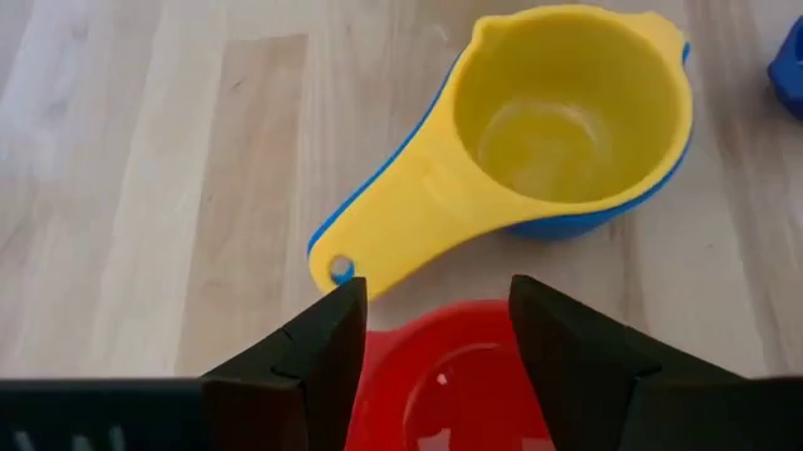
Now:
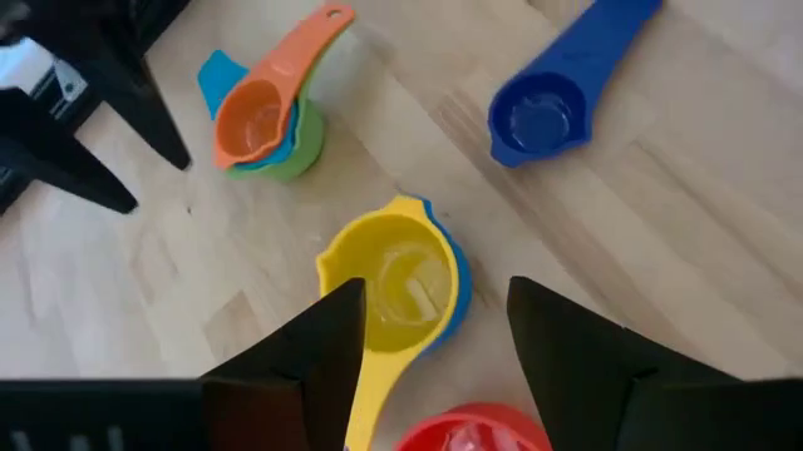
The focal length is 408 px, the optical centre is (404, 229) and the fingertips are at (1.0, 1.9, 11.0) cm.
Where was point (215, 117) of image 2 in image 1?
out of view
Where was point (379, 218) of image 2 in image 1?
[611, 27]
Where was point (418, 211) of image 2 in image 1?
[673, 53]
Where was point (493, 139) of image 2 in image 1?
[785, 48]
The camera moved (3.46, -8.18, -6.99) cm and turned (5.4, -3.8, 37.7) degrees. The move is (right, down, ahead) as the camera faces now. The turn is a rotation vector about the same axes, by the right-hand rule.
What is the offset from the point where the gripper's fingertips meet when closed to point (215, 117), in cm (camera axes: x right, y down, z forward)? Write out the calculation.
In image 1: out of view, so can't triangulate
Depth by eye ≈ 28.8 cm
Right of the camera ≈ -13.5 cm
Down from the camera ≈ -8.0 cm
From the fingertips = (right, down, depth) - fingertips = (-13.5, -8.0, 28.8) - (1.0, 1.9, 11.0) = (-14.5, -9.9, 17.8) cm
Would the fingertips close on that exact spot? no
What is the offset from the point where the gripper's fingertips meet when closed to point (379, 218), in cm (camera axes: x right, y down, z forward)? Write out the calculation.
In image 1: (611, 27)
Lens distortion: small
Without the rotation = (611, 27) rotated by (-5.4, 3.8, -37.7) degrees = (480, -22)
Disparity in y = -22 - 218 = -240 px
Pixels from centre = -22 - 229 = -251 px
Depth = (focal length * move down - pixels from centre * move ahead) / disparity = (408 * (-8.18) - (-251) * (-6.99)) / (-240) = (-3337.44 - 1754.49) / (-240) = -5091.93 / (-240) = 21.2 cm
Right of the camera = (x - centre x) * depth / focal length = (379 - 404) * 21.2 / 408 = -1.3 cm
Down from the camera = (y - centre y) * depth / focal length = (218 - 229) * 21.2 / 408 = -0.6 cm
From the fingertips = (right, down, depth) - fingertips = (-1.3, -0.6, 21.2) - (1.0, 1.9, 11.0) = (-2.3, -2.5, 10.2) cm
Would the fingertips close on that exact spot? no
